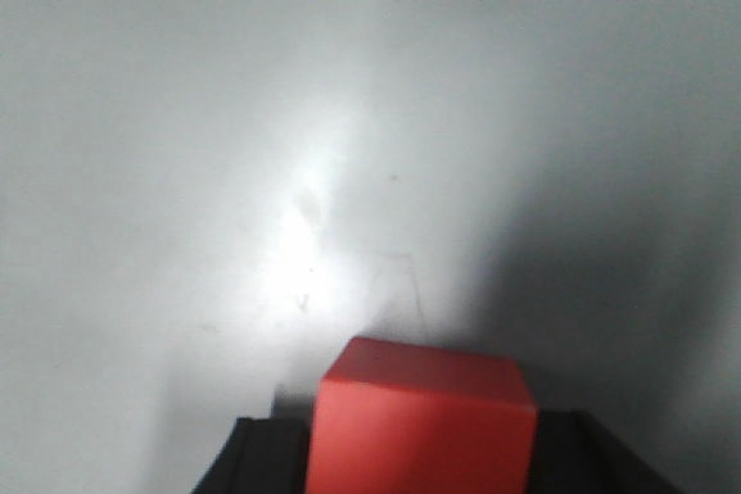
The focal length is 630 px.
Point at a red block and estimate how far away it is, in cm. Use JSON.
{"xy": [424, 435], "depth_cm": 9.6}
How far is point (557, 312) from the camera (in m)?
0.132
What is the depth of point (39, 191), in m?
0.141
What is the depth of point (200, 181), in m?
0.137
